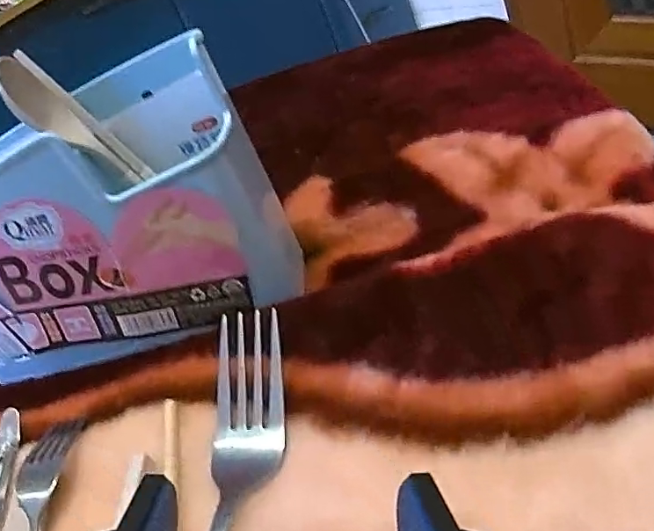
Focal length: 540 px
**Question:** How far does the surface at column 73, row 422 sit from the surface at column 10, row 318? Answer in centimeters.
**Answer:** 6.1 centimeters

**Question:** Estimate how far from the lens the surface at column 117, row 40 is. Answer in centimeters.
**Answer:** 83.0 centimeters

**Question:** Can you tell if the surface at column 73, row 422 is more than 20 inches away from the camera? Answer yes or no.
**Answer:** No

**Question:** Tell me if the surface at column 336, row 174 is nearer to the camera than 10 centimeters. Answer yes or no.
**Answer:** No

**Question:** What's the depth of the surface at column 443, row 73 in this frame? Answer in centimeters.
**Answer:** 35.6 centimeters

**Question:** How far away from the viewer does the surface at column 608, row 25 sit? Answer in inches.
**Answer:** 43.7 inches

